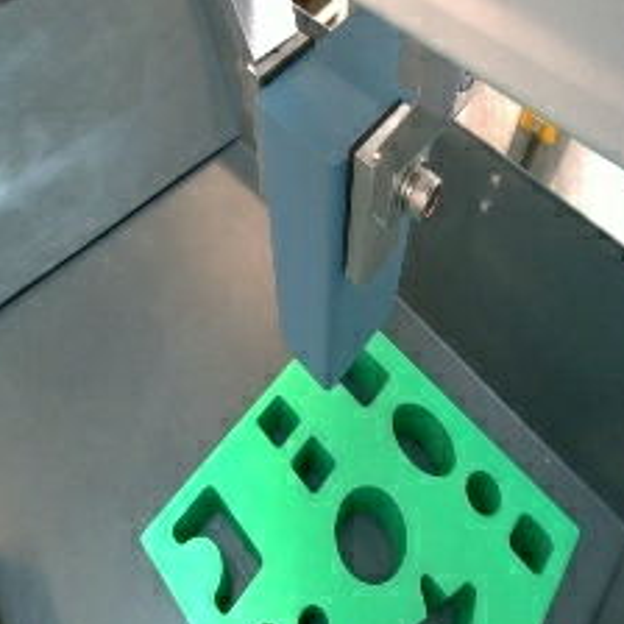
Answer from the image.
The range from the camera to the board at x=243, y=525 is 0.314 metres.
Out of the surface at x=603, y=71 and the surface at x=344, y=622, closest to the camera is the surface at x=603, y=71.
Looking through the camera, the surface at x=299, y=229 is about 0.135 metres away.
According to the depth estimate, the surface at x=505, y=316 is 0.392 metres from the camera.
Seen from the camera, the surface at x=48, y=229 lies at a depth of 0.460 metres.
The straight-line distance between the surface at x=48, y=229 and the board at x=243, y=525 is 0.332 metres.
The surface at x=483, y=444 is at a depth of 0.349 metres.
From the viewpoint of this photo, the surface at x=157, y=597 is 0.334 metres away.
